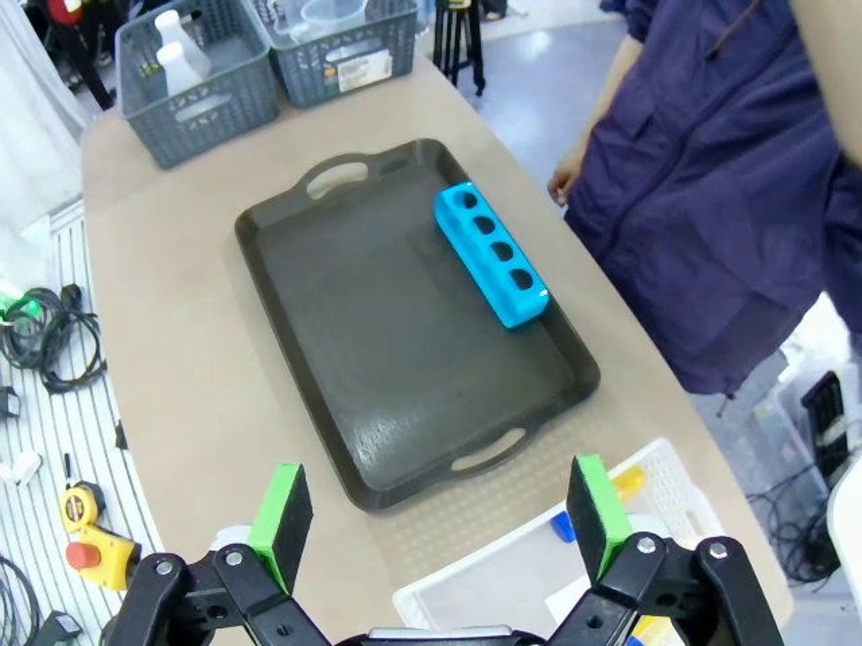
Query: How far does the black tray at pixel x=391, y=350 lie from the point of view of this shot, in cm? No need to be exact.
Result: Roughly 52 cm.
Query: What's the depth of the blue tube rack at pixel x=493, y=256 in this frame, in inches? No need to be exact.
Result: Roughly 20 in.
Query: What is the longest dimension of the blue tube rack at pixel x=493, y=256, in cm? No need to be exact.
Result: Roughly 17 cm at its longest.
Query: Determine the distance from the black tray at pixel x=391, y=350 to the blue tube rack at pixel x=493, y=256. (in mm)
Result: Just about 148 mm.
